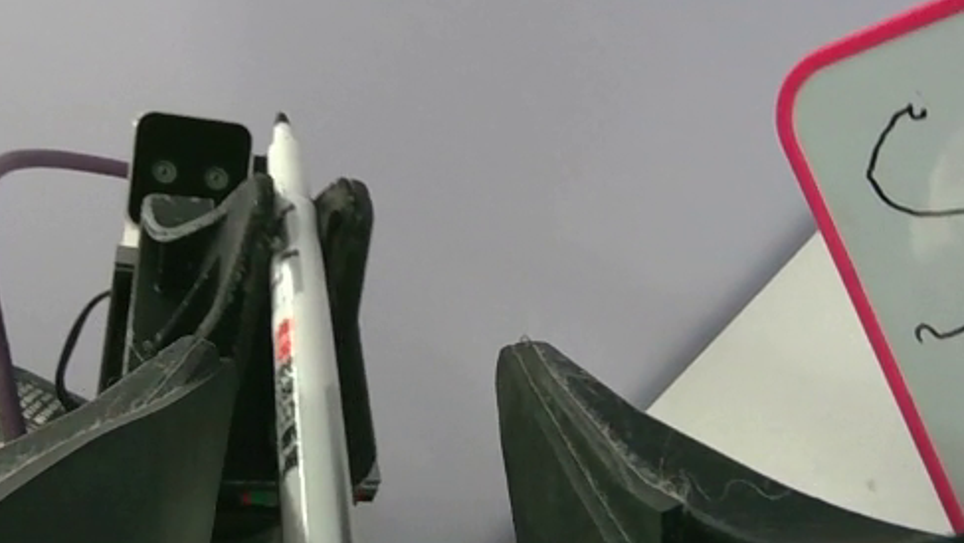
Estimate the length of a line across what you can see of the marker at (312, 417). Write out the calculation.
Real span ≈ 1.0 cm
Edges: (278, 420), (343, 416)
Span in the image = sqrt((343 - 278)^2 + (420 - 416)^2) = 65 px
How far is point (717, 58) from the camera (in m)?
0.69
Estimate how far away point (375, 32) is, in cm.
65.9
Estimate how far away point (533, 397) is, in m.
0.12
